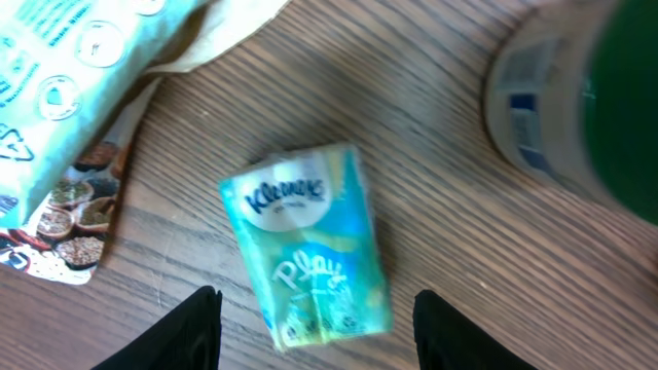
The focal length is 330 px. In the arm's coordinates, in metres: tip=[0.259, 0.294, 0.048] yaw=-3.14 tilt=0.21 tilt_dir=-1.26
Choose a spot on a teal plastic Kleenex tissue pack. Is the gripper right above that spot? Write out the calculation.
Teal plastic Kleenex tissue pack: at (295, 199)
Going straight down, the gripper lands at: (331, 259)
Gap right in the picture ≈ -0.013 m
Gap up in the picture ≈ 0.022 m
Picture right, in the arm's axes = (cos(yaw), sin(yaw)) = (cos(-3.14), sin(-3.14)) = (-1.000, -0.002)
Picture up, in the arm's axes = (-sin(yaw), cos(yaw)) = (0.002, -1.000)
Move = gap right × picture right + gap up × picture up = -0.013 × (-1.000, -0.002) + 0.022 × (0.002, -1.000) = (0.013, -0.022) m
New position = tip + move = (0.259, 0.294) + (0.013, -0.022) = (0.272, 0.272) m
Distance to move = √(0.013² + (-0.022)²) = 0.026 m
Lined up (within 0.02 m)? 0.026 ≥ 0.02, so no
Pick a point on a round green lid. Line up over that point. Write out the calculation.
Round green lid: at (620, 94)
Going straight down, the gripper lands at: (331, 259)
Gap right in the picture ≈ 0.056 m
Gap up in the picture ≈ 0.058 m
Picture right, in the arm's axes = (cos(yaw), sin(yaw)) = (cos(-3.14), sin(-3.14)) = (-1.000, -0.002)
Picture up, in the arm's axes = (-sin(yaw), cos(yaw)) = (0.002, -1.000)
Move = gap right × picture right + gap up × picture up = 0.056 × (-1.000, -0.002) + 0.058 × (0.002, -1.000) = (-0.056, -0.058) m
New position = tip + move = (0.259, 0.294) + (-0.056, -0.058) = (0.203, 0.236) m
Distance to move = √((-0.056)² + (-0.058)²) = 0.081 m
Lined up before moving (within 0.02 m)? 0.081 ≥ 0.02, so no
